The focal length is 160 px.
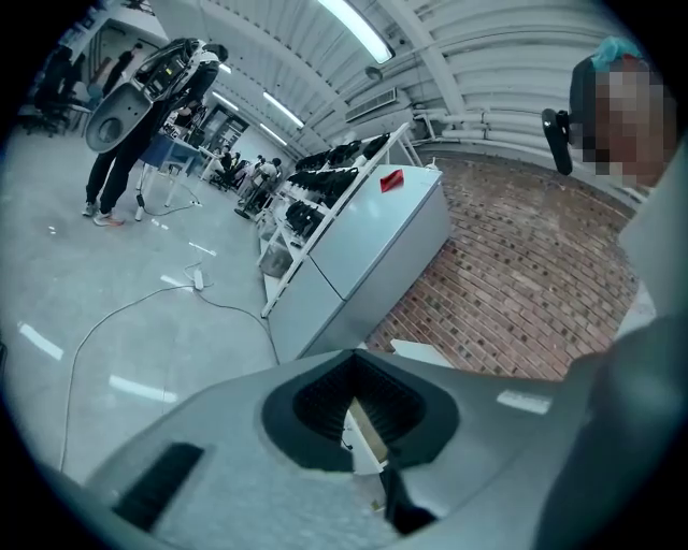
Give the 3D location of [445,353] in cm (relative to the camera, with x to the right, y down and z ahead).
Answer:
(61.3, 54.0, 88.1)

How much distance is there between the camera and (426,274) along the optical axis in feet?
3.902

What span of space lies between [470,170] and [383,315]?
1.620 m

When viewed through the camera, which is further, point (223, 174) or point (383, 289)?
point (223, 174)

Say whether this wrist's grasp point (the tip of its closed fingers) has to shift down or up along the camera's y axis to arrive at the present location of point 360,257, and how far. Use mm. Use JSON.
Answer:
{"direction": "up", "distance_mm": 121}

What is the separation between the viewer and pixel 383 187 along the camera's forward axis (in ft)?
2.982

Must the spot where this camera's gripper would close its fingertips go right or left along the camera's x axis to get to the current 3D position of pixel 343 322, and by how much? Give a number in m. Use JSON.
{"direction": "left", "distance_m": 0.046}

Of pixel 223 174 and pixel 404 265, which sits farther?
pixel 223 174

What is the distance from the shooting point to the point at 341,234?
39.96 inches

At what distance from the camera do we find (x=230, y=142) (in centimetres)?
321.2

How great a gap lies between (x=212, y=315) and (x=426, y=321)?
4.866ft

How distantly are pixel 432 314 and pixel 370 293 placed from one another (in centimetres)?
50.8

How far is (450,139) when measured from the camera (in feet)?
4.080

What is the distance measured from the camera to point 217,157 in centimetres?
306.0

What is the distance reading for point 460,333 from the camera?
0.874 m

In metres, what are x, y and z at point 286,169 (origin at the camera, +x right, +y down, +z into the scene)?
(-1.882, -3.002, 4.169)

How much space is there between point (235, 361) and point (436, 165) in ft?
8.213

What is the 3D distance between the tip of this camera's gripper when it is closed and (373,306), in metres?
0.946

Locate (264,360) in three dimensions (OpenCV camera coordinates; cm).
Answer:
(-56.0, 59.9, 91.5)

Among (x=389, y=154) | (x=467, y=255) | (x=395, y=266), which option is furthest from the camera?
(x=389, y=154)

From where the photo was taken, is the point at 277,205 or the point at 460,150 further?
the point at 277,205

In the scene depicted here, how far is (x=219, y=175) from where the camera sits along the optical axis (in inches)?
134.60

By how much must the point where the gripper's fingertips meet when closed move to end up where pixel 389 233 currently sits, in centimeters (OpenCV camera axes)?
(19.0, -23.5, 67.1)

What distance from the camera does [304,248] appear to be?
46.49 inches

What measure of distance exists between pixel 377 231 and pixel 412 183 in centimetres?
34.1

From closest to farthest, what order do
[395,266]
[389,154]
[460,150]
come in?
[395,266] < [389,154] < [460,150]

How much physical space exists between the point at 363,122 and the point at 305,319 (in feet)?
9.269
